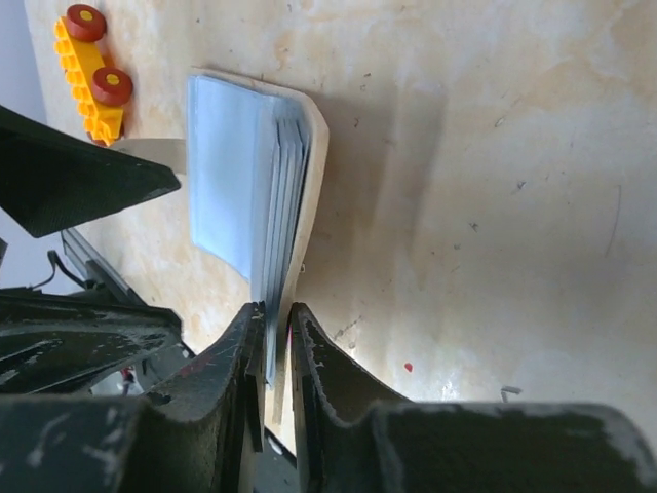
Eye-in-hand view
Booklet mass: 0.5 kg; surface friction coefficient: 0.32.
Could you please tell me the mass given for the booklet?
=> The booklet's mass is given as 0.5 kg.
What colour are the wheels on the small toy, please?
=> Dark red with yellow centres.
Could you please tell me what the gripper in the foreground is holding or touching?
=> It is gripping the edge of a booklet-like stack of thin sheets.
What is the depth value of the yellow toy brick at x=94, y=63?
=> From where the picture was taken, the yellow toy brick at x=94, y=63 is about 12.6 inches away.
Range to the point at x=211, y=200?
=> Looking through the camera, the point at x=211, y=200 is about 9.3 inches away.
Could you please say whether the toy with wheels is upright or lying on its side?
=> Lying on its side.
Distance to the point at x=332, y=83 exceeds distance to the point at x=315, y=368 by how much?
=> Behind the point at x=315, y=368, at a greater camera distance, sits the point at x=332, y=83, by 2.9 inches.
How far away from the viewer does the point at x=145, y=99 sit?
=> The point at x=145, y=99 sits 11.8 inches from the camera.
